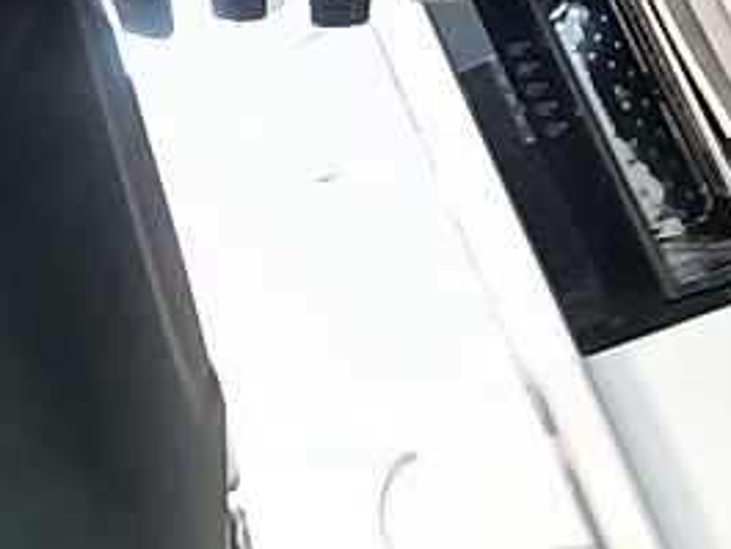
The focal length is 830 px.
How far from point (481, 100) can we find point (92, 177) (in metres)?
0.89

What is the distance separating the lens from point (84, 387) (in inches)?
2.45

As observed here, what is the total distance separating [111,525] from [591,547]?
4.690ft

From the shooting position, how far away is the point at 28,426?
6.0 centimetres

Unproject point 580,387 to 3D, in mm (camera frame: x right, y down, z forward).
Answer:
(214, 110, 880)

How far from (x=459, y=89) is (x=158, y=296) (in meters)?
0.87

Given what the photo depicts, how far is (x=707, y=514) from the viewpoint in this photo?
90.7cm

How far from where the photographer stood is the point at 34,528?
0.06 metres

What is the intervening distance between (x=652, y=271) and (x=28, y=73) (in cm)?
91.6

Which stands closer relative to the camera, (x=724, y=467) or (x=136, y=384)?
(x=136, y=384)

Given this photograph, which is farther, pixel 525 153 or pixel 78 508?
pixel 525 153

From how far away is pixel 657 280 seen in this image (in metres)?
0.91

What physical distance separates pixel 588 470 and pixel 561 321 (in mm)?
146

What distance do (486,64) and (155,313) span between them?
89.1 cm

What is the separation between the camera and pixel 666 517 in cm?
90.9

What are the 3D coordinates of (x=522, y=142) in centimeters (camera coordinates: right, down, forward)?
(17.1, -14.5, 91.2)

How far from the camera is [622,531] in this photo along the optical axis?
876mm

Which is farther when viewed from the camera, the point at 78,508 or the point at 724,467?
the point at 724,467

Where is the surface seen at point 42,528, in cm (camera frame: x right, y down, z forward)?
(-2.5, 1.9, 6.4)

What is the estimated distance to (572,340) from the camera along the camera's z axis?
88.2cm

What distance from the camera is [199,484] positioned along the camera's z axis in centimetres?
7.9
